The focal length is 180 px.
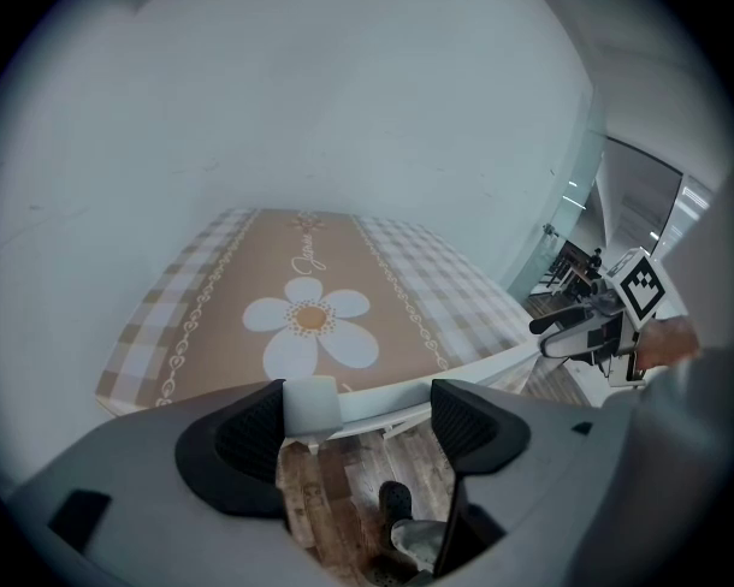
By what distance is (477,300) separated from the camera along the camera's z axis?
14.71 inches

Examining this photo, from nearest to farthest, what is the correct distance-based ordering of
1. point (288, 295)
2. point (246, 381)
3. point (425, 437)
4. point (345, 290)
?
point (246, 381), point (288, 295), point (345, 290), point (425, 437)

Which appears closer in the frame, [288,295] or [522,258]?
[288,295]

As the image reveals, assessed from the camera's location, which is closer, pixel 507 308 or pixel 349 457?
pixel 507 308

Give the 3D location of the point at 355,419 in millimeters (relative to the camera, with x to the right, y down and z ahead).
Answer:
(-6, 70, 88)

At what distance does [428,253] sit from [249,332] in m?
0.48

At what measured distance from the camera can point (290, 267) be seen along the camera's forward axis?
30.5 centimetres

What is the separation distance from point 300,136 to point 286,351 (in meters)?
0.65

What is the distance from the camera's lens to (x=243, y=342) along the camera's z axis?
17.9 cm

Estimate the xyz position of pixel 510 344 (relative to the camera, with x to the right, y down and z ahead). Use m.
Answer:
(0.268, 0.095, 0.282)

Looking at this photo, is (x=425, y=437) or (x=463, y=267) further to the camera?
(x=425, y=437)

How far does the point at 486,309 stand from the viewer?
0.35 meters

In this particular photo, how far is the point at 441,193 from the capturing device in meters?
0.76

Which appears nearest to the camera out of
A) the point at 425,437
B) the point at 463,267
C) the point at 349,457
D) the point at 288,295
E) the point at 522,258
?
the point at 288,295

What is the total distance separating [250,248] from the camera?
32.6 centimetres

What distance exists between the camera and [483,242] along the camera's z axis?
3.492 ft

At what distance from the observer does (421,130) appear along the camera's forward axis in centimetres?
55.4

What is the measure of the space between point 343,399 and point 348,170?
0.71 m

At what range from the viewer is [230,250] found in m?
0.30

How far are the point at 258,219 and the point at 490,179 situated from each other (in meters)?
1.11

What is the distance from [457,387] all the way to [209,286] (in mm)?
322

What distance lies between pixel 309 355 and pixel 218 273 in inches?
8.48

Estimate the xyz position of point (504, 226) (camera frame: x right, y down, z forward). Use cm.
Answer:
(95.3, -46.4, 104.5)
